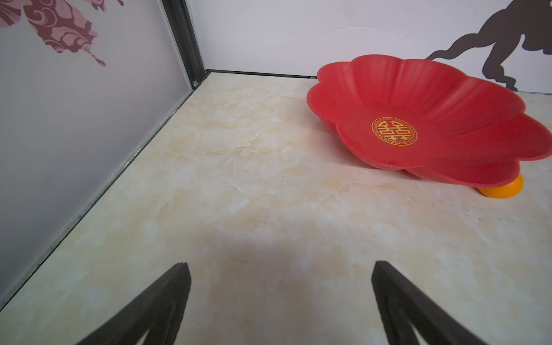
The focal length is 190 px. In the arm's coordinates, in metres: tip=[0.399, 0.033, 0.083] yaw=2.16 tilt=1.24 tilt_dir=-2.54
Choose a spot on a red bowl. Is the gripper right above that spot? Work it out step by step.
Red bowl: pixel (422, 119)
Going straight down, the gripper lands at: (279, 307)
Error right in the picture ≈ 0.220 m
Error up in the picture ≈ 0.219 m
Picture right, in the arm's axes = (cos(yaw), sin(yaw)) = (cos(2.16), sin(2.16)) = (-0.556, 0.831)
Picture up, in the arm's axes = (-sin(yaw), cos(yaw)) = (-0.831, -0.556)
Move = error right × picture right + error up × picture up = 0.220 × (-0.556, 0.831) + 0.219 × (-0.831, -0.556) = (-0.304, 0.061) m
New position = tip + move = (0.399, 0.033) + (-0.304, 0.061) = (0.095, 0.094) m
Length of the move = √((-0.304)² + 0.061²) = 0.310 m
Lined up (within 0.02 m)? 0.310 ≥ 0.02, so no
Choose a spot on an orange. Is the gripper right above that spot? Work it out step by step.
Orange: pixel (503, 192)
Going straight down, the gripper lands at: (279, 307)
Error right in the picture ≈ 0.220 m
Error up in the picture ≈ 0.081 m
Picture right, in the arm's axes = (cos(yaw), sin(yaw)) = (cos(2.16), sin(2.16)) = (-0.556, 0.831)
Picture up, in the arm's axes = (-sin(yaw), cos(yaw)) = (-0.831, -0.556)
Move = error right × picture right + error up × picture up = 0.220 × (-0.556, 0.831) + 0.081 × (-0.831, -0.556) = (-0.190, 0.138) m
New position = tip + move = (0.399, 0.033) + (-0.190, 0.138) = (0.209, 0.171) m
Length of the move = √((-0.190)² + 0.138²) = 0.235 m
Lined up (within 0.02 m)? 0.235 ≥ 0.02, so no
